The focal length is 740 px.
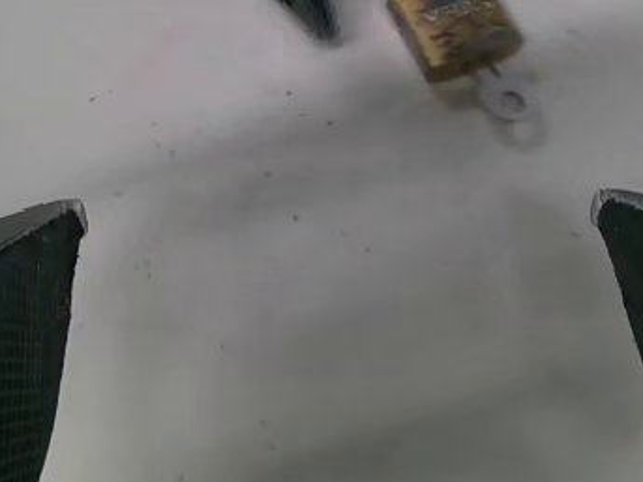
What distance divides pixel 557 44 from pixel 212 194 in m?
0.090

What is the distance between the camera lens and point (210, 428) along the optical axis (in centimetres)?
13.5

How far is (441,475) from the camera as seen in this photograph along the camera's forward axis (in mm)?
135

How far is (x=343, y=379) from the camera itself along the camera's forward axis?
0.142 meters

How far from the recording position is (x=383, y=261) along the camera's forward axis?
152 millimetres

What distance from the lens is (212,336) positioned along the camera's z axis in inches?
5.58

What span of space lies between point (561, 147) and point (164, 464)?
10.5cm

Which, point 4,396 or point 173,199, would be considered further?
point 173,199

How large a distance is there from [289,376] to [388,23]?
0.283 ft

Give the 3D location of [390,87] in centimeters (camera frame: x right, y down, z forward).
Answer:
(1.6, -3.5, 16.7)

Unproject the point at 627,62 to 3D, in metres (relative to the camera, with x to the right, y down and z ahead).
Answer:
(0.072, -0.042, 0.175)

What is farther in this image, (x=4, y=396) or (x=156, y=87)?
(x=156, y=87)

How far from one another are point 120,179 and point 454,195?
0.070 meters

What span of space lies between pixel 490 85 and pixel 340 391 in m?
0.078

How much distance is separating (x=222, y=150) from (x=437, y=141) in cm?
4.7

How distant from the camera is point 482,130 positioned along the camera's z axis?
165mm

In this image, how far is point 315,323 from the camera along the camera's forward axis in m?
0.146

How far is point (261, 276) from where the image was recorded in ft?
0.486

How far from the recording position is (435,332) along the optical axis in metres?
0.146

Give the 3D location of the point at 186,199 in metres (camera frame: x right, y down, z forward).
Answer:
(-0.028, -0.009, 0.153)
